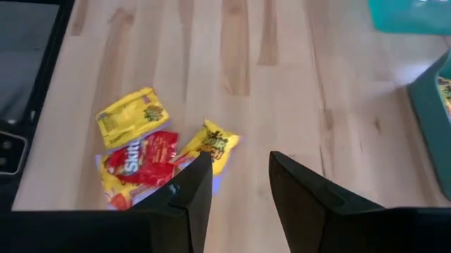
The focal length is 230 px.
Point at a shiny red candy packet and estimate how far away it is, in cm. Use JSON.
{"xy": [137, 164], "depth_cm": 24.9}
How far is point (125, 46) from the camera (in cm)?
33.0
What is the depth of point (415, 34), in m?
0.356
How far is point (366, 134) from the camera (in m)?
0.300
